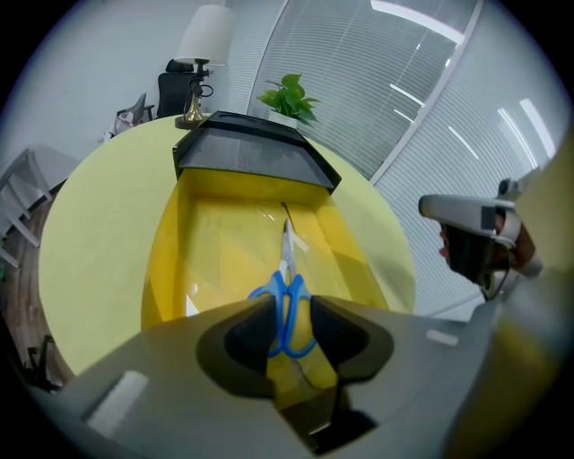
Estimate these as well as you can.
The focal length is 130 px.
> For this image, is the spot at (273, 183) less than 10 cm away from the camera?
No
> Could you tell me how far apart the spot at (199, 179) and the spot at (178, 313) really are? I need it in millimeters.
About 138 mm
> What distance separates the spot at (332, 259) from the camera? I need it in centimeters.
About 17.9 cm
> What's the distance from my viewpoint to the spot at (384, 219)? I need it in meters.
About 0.356 m
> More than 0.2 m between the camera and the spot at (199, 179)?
No
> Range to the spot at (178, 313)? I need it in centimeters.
About 8.4 cm
